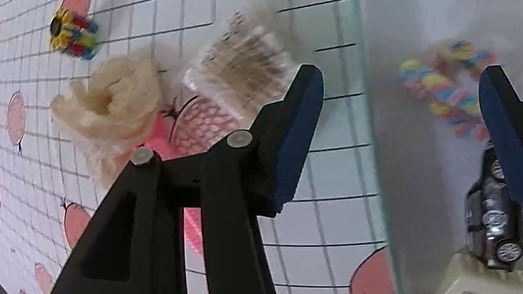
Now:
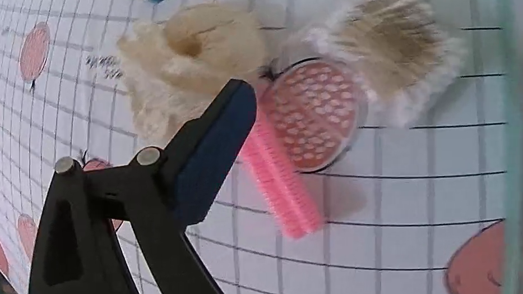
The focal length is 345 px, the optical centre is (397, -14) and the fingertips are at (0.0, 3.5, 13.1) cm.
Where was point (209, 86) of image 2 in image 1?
[115, 132]
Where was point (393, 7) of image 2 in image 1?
[245, 41]
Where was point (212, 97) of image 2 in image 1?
[123, 140]
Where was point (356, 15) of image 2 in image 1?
[213, 54]
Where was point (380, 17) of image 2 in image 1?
[235, 52]
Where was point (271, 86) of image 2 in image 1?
[175, 123]
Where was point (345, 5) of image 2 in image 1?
[207, 44]
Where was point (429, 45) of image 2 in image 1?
[275, 75]
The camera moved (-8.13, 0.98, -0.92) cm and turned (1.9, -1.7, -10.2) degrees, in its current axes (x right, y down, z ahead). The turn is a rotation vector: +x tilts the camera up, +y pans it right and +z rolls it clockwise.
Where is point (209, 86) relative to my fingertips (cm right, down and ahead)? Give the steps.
In image 1: (115, 132)
Lens distortion: too large to triangulate
Depth: about 14.6 cm
Right of the camera: about -9.3 cm
Down from the camera: about 4.9 cm
From the fingertips = (right, down, depth) - fingertips = (-9.3, 4.9, 14.6) - (0.0, 3.5, 13.1) = (-9.3, 1.4, 1.5) cm
Would closing now pinch that exact spot? no
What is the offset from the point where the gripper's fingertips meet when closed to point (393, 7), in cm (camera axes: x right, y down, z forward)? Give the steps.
In image 1: (245, 41)
Lens distortion: too large to triangulate
Depth: about 18.4 cm
Right of the camera = (x - centre x) * depth / focal length = (393 - 397) * 18.4 / 345 = -0.2 cm
Down from the camera = (y - centre y) * depth / focal length = (7 - (-14)) * 18.4 / 345 = 1.1 cm
From the fingertips = (right, down, depth) - fingertips = (-0.2, 1.1, 18.4) - (0.0, 3.5, 13.1) = (-0.2, -2.4, 5.3) cm
Would closing now pinch that exact spot? no
